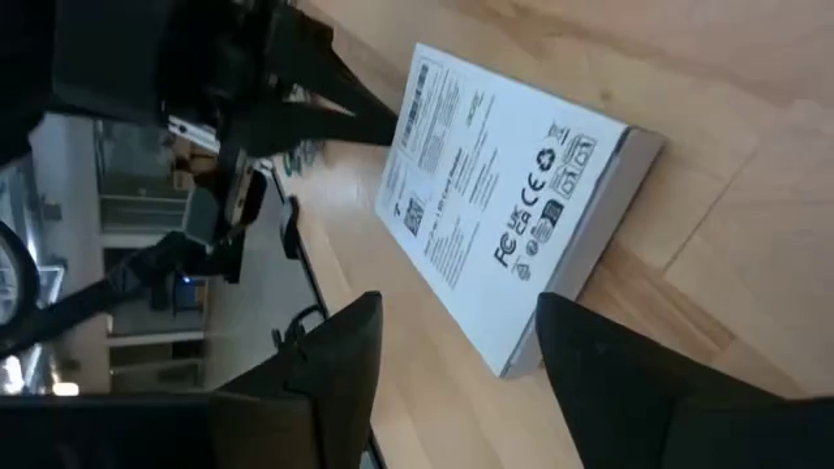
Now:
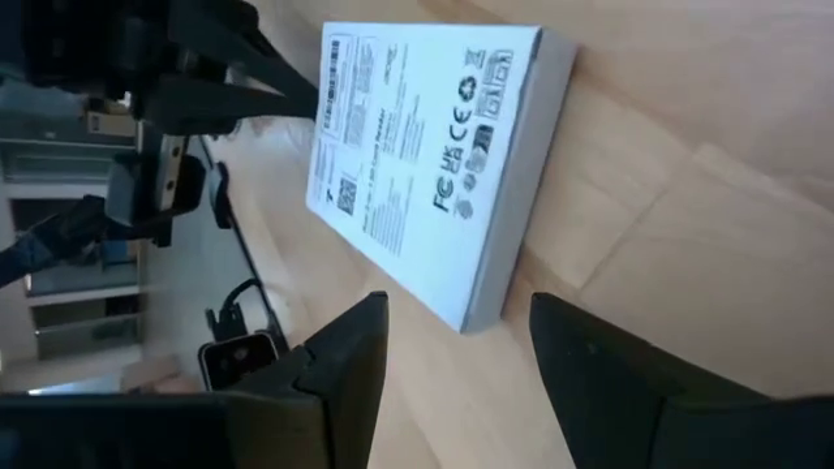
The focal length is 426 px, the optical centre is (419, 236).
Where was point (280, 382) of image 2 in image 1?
on the gripper
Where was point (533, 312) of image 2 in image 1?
on the gripper
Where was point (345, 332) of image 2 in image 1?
on the gripper
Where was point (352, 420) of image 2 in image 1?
on the gripper
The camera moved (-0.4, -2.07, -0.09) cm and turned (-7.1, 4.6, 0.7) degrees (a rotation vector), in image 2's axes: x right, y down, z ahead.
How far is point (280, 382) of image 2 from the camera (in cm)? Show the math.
Match in image 1: it moves with the camera, so can't triangulate
Depth by eye: about 6.1 cm
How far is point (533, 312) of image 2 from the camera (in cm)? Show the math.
Match in image 1: it moves with the camera, so can't triangulate
Depth by eye: about 10.5 cm
